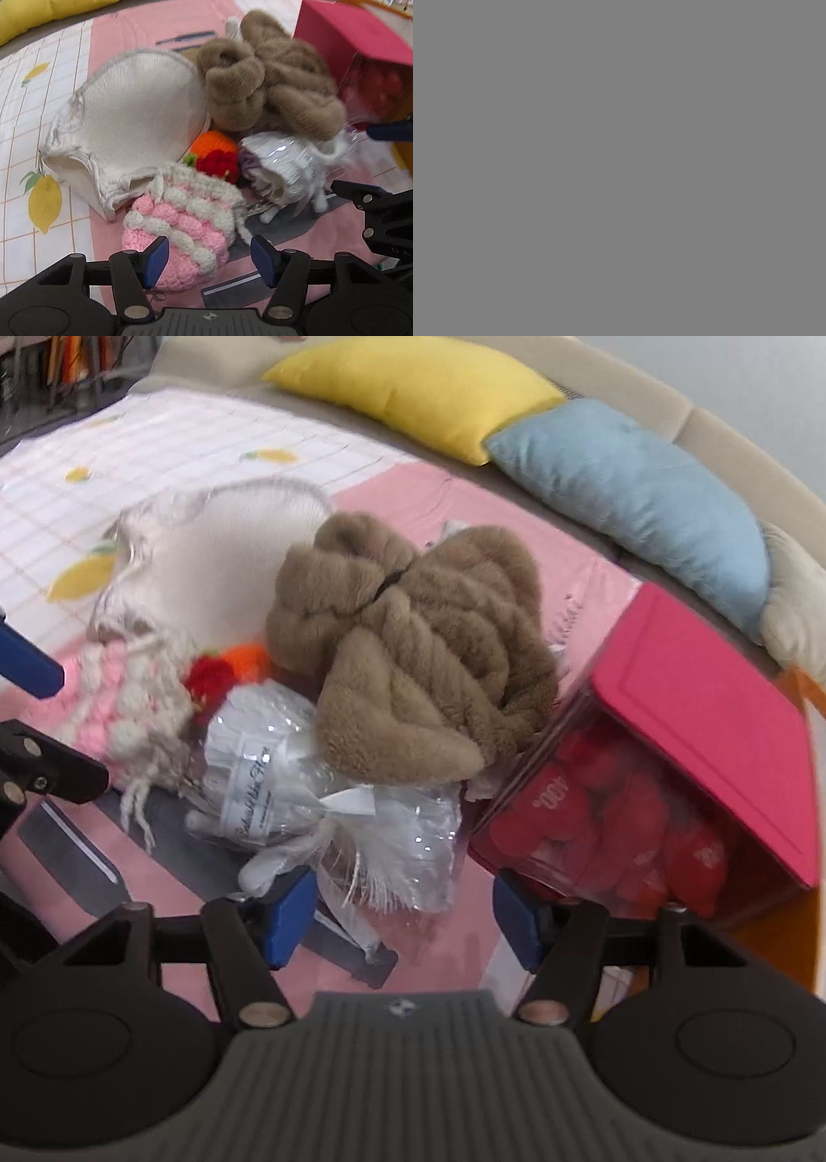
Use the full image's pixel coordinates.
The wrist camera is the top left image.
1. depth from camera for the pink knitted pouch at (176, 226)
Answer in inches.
I'd say 7.0 inches.
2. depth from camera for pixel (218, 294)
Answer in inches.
I'd say 6.8 inches.
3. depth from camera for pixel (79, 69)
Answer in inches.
I'd say 12.6 inches.
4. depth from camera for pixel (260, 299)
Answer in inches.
I'd say 6.8 inches.
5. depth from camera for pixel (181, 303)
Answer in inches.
I'd say 6.7 inches.
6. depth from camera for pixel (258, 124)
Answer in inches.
I'd say 7.5 inches.
